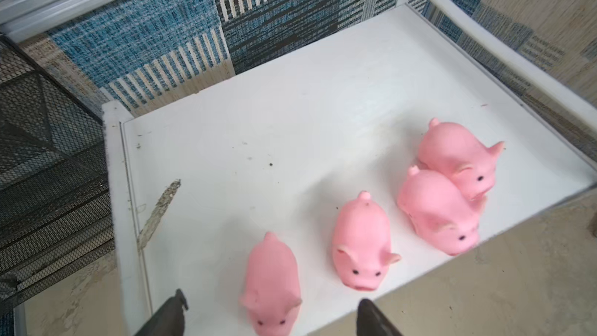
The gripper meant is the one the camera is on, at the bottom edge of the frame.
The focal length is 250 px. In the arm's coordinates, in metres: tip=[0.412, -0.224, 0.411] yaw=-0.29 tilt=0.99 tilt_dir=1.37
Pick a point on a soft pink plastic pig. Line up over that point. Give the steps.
Soft pink plastic pig: at (271, 300)
Where the gripper would land: (277, 316)
Gap right in the image ~ -0.003 m
Gap up in the image ~ 0.007 m
Image right, in the arm's axes = (cos(yaw), sin(yaw)) = (cos(-0.29), sin(-0.29)) = (0.958, -0.286)
Image up, in the arm's axes = (-sin(yaw), cos(yaw)) = (0.286, 0.958)
Move = gap right * image right + gap up * image up = -0.003 * (0.958, -0.286) + 0.007 * (0.286, 0.958) = (-0.001, 0.008) m
Target = tip + move = (0.412, -0.224) + (-0.001, 0.008) = (0.411, -0.216) m
Length of the move = sqrt((-0.001)**2 + 0.008**2) = 0.008 m
Lined up to begin with (within 0.02 m)? 0.008 < 0.02, so yes
